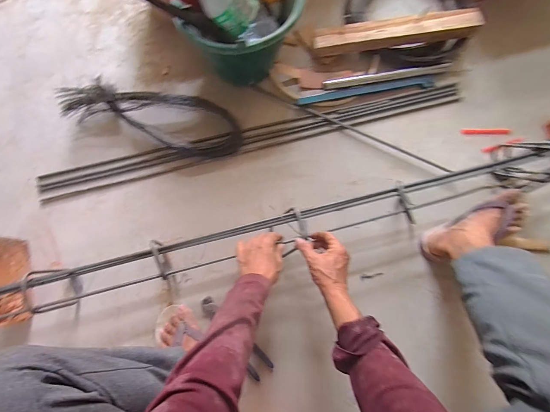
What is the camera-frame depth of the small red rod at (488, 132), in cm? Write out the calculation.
Edge pixels: (459, 132), (511, 131)
Actual size parallel to the image plane ~ 13.6 cm
Size in pixels = sqrt((511 - 459)**2 + (132 - 131)**2) = 52 px
Focal length ~ 260 px
Depth = focal length * actual size / size in pixels = 260 * 13.6 / 52 = 68.0 cm
